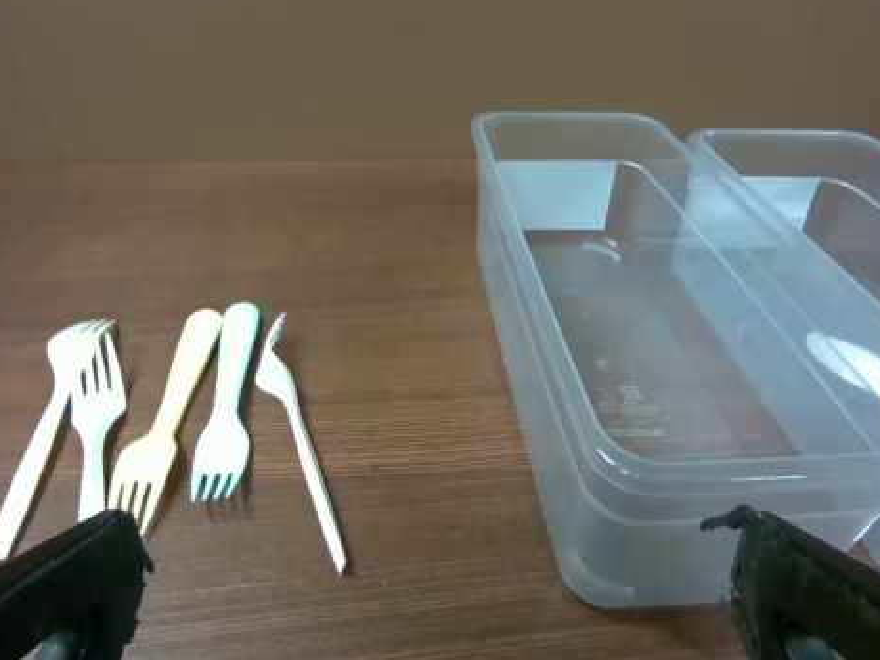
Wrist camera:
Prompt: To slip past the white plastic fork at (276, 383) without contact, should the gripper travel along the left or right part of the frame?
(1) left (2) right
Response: (2) right

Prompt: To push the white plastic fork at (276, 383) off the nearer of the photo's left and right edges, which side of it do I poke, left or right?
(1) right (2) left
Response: (1) right

